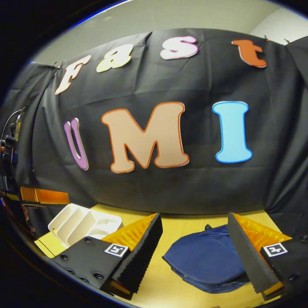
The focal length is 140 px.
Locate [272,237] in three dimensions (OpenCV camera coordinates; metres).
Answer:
(0.077, 0.071, 0.052)

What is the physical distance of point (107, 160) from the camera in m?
0.66

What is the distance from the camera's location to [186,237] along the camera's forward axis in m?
0.43

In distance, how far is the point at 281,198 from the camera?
0.43m

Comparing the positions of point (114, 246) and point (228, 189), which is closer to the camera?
point (114, 246)

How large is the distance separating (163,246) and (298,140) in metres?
0.82

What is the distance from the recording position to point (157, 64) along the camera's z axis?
1.760ft

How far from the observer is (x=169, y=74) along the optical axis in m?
0.53

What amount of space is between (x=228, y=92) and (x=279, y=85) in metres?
0.29

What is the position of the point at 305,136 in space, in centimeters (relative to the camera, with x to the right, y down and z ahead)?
(68.3, -10.8, 33.7)

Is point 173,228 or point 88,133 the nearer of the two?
point 173,228

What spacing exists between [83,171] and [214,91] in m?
0.83

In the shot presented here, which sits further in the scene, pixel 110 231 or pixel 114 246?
pixel 110 231

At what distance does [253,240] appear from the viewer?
5.9 centimetres

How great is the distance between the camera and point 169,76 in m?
0.53

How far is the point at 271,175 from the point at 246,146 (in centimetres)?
21.2

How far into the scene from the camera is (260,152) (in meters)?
0.46

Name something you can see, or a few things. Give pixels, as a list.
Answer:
- yellow table (164, 286)
